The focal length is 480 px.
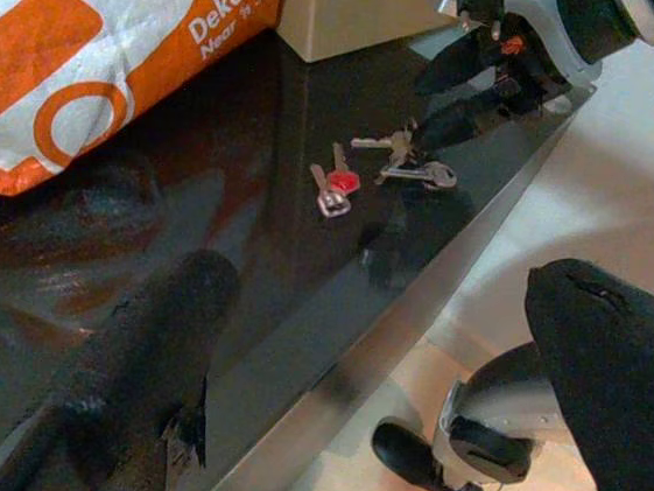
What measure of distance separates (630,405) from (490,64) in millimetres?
240

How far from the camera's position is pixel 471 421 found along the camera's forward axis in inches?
17.01

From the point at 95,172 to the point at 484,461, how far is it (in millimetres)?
402

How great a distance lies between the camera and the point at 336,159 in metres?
0.309

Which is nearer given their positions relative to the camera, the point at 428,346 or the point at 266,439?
the point at 266,439

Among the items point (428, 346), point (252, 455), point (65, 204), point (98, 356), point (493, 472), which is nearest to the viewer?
point (98, 356)

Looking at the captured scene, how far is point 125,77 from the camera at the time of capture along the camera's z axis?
0.278m

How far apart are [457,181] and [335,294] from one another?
118 millimetres

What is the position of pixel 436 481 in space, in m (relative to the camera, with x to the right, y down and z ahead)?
(0.156, 0.334, 0.669)

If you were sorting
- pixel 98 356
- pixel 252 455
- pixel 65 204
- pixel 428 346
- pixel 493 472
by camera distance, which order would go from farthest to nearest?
pixel 428 346
pixel 493 472
pixel 65 204
pixel 252 455
pixel 98 356

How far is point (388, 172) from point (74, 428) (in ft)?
0.883

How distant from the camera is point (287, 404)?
8.80 inches

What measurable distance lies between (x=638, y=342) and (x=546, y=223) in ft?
1.838

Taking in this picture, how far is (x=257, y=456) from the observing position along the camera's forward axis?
0.230 metres

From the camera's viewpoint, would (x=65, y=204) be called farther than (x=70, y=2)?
Yes

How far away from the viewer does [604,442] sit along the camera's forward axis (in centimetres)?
7.3

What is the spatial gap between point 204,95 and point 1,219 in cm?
14.7

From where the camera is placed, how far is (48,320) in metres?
0.237

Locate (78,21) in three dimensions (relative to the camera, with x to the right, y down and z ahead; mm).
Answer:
(-126, -114, 239)

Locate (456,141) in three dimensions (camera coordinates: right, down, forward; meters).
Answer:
(0.083, -0.066, 0.301)

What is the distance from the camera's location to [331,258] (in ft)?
0.881

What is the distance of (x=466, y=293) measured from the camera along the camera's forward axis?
2.608 feet

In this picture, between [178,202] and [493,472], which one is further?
[493,472]
